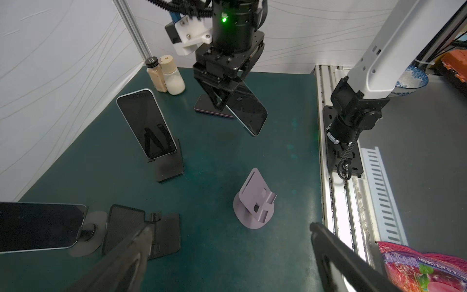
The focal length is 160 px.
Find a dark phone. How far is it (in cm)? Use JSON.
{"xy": [137, 104], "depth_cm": 33.1}
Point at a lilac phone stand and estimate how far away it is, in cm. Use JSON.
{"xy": [253, 201], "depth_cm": 28.2}
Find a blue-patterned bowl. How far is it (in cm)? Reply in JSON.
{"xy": [412, 80], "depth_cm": 45.8}
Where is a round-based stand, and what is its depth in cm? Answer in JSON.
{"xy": [93, 233], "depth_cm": 34.9}
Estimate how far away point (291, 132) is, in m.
0.448
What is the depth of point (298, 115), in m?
0.480
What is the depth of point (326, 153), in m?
0.405
